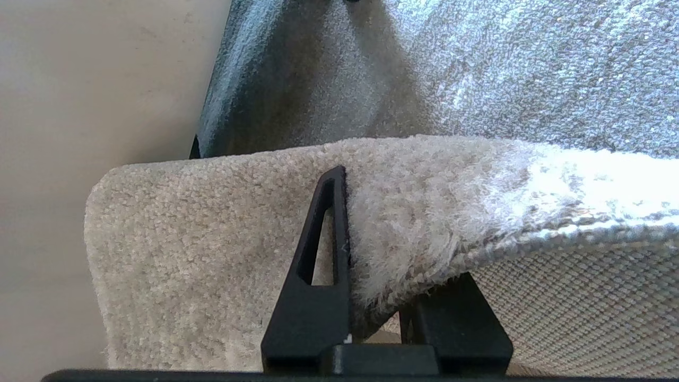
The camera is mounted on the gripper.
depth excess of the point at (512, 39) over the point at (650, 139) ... 1.4 inches
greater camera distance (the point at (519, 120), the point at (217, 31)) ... the point at (519, 120)
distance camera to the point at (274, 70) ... 17.1 inches
